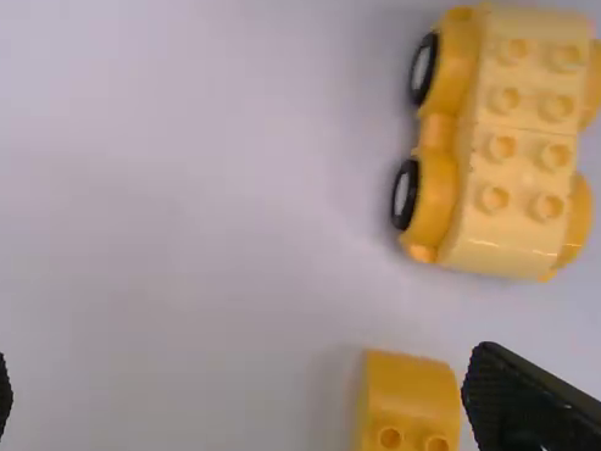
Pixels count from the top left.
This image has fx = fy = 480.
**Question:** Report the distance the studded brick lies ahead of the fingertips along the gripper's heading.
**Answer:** Something like 4.3 cm.

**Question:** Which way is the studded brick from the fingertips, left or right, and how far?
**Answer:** 5.9 cm to the right.

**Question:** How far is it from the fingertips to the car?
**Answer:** My estimate: 11.5 cm.

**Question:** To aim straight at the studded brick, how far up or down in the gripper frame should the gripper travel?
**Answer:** Offset is 6.8 cm down.

